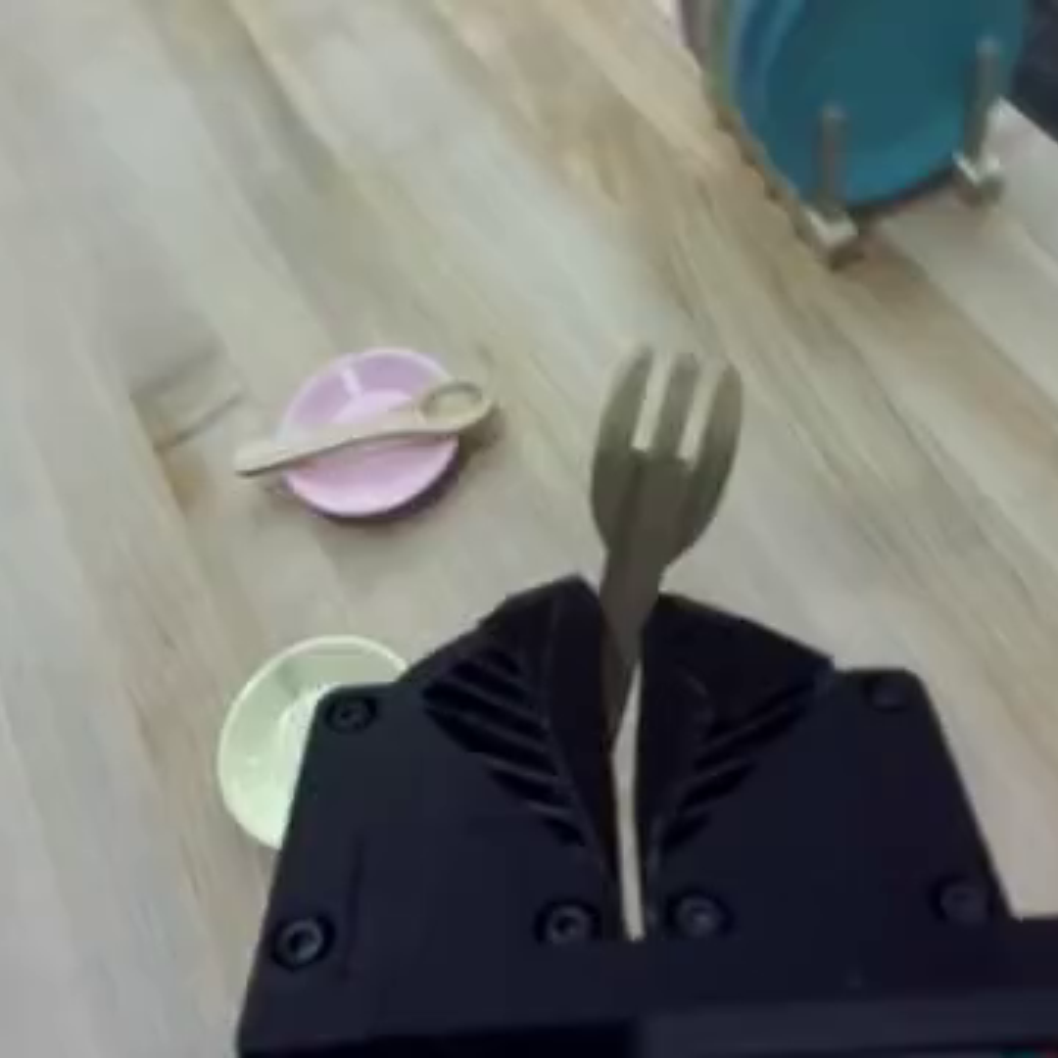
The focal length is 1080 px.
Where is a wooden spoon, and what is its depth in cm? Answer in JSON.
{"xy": [454, 407], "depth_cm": 43.4}
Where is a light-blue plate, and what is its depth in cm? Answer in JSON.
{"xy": [877, 57], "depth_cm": 39.2}
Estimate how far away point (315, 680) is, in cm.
39.9
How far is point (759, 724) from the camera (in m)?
0.14
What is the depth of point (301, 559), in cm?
42.4
